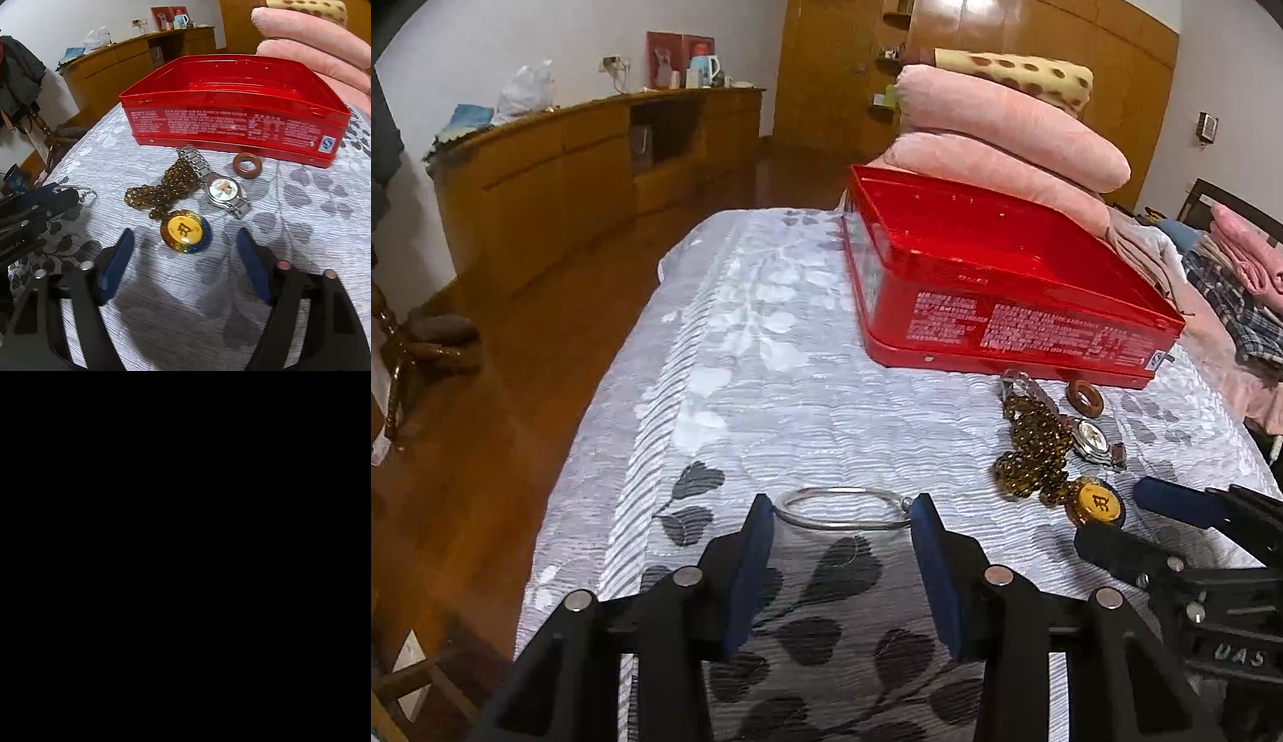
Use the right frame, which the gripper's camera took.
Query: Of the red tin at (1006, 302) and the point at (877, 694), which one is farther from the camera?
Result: The red tin at (1006, 302)
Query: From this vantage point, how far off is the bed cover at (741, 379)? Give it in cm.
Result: 19.0 cm
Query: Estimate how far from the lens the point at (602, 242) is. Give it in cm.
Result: 143.0 cm
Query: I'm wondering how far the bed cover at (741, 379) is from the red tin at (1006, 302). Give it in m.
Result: 0.141 m
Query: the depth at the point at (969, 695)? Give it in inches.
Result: 3.4 in
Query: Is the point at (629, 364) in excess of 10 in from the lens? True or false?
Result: False
